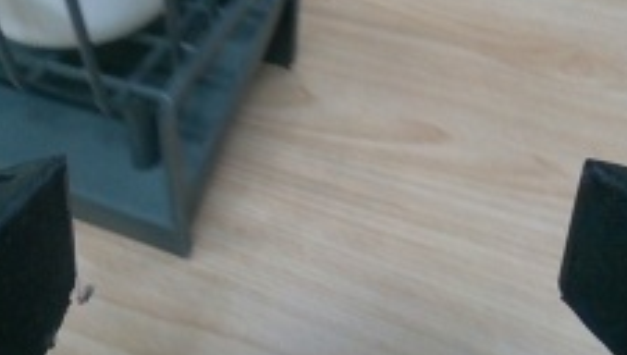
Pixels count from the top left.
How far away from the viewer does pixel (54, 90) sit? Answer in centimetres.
18.4
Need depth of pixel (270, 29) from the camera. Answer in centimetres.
19.9
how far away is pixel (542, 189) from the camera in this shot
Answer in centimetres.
20.1
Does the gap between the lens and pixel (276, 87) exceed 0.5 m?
No.
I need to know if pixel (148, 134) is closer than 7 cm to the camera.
No.
